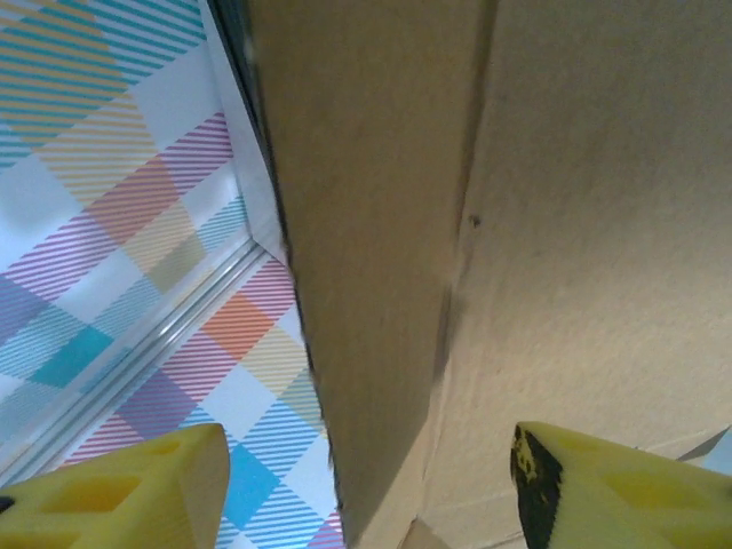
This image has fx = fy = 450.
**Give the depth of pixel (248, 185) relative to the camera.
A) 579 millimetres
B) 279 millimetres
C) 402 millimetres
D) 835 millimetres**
A

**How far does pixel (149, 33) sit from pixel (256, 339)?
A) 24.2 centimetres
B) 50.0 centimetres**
B

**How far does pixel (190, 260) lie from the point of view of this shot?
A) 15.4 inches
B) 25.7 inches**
B

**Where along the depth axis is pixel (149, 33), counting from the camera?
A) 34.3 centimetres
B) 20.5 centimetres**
A

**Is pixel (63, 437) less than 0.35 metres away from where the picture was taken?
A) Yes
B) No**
B

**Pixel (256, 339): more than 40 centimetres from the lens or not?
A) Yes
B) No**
A

